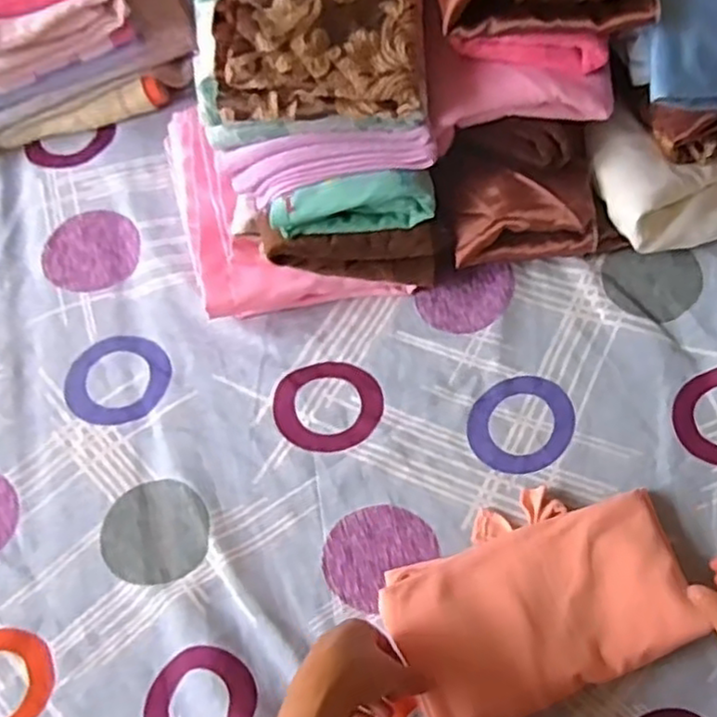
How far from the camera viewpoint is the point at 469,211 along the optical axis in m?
0.625

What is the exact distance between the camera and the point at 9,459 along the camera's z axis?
0.665 m

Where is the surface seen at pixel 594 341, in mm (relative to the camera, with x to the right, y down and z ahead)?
(214, -15, 610)

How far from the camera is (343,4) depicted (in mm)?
551

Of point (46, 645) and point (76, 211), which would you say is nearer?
point (46, 645)

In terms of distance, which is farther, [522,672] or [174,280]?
[174,280]

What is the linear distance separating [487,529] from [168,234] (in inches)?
16.78

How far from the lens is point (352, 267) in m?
0.625

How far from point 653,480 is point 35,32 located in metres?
0.659

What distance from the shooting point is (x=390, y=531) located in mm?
560

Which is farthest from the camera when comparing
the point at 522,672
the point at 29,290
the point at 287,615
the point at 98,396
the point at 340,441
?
the point at 29,290

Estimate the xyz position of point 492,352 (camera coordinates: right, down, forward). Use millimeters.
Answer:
(123, -3, 619)

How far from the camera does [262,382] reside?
65.1 cm

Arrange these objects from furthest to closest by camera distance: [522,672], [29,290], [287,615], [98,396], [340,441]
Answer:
[29,290]
[98,396]
[340,441]
[287,615]
[522,672]

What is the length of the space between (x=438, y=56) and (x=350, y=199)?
0.125 m

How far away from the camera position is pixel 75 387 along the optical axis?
689mm

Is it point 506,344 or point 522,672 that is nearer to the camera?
point 522,672

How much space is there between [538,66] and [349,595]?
44.1 centimetres

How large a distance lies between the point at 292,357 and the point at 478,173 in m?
0.228

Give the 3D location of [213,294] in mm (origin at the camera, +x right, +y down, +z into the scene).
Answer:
(-116, -46, 646)

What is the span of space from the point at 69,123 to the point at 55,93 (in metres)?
0.036

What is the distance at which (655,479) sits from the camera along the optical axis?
0.537m

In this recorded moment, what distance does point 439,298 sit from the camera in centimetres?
66.1
